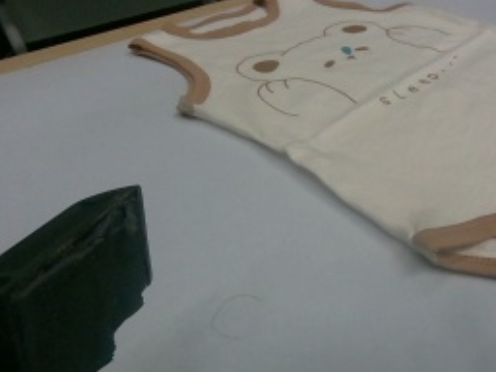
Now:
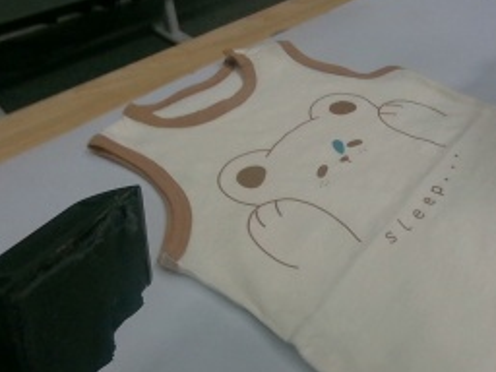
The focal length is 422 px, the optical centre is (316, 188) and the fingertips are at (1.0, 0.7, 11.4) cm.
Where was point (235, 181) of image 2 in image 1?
[251, 68]
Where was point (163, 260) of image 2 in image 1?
[183, 105]
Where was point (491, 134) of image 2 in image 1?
[490, 45]
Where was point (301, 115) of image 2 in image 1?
[316, 32]
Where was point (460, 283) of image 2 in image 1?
[444, 129]
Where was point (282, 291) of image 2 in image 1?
[282, 126]
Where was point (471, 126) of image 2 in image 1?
[472, 40]
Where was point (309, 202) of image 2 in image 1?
[314, 81]
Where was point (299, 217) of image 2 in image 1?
[304, 88]
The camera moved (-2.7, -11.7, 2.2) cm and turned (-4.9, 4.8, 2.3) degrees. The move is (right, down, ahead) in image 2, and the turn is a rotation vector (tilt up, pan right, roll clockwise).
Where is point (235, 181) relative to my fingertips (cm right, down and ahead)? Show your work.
Match in image 1: (251, 68)
Lens distortion: small
With the camera's turn undone = (251, 68) rotated by (4.9, -4.8, -2.3) degrees = (206, 29)
Shift in y = 29 - 181 = -152 px
Pixels from centre = 29 - 188 = -159 px
Depth = (focal length · move down - pixels from centre · move ahead) / shift = (422 · (-11.7) - (-159) · 2.2) / (-152) = (-4937.4 - (-349.8)) / (-152) = -4587.6 / (-152) = 30.2 cm
Right of the camera = (x - centre x) · depth / focal length = (235 - 316) · 30.2 / 422 = -5.8 cm
Down from the camera = (y - centre y) · depth / focal length = (181 - 188) · 30.2 / 422 = -0.5 cm
From the fingertips = (right, down, depth) - fingertips = (-5.8, -0.5, 30.2) - (1.0, 0.7, 11.4) = (-6.8, -1.2, 18.8) cm
Between the fingers? no
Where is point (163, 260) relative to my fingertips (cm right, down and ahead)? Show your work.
Match in image 1: (183, 105)
Lens distortion: small
With the camera's turn undone = (183, 105) rotated by (4.9, -4.8, -2.3) degrees = (136, 70)
Shift in y = 70 - 260 = -190 px
Pixels from centre = 70 - 188 = -118 px
Depth = (focal length · move down - pixels from centre · move ahead) / shift = (422 · (-11.7) - (-118) · 2.2) / (-190) = (-4937.4 - (-259.6)) / (-190) = -4677.8 / (-190) = 24.6 cm
Right of the camera = (x - centre x) · depth / focal length = (163 - 316) · 24.6 / 422 = -8.9 cm
Down from the camera = (y - centre y) · depth / focal length = (260 - 188) · 24.6 / 422 = 4.2 cm
From the fingertips = (right, down, depth) - fingertips = (-8.9, 4.2, 24.6) - (1.0, 0.7, 11.4) = (-9.9, 3.5, 13.2) cm
Between the fingers? no
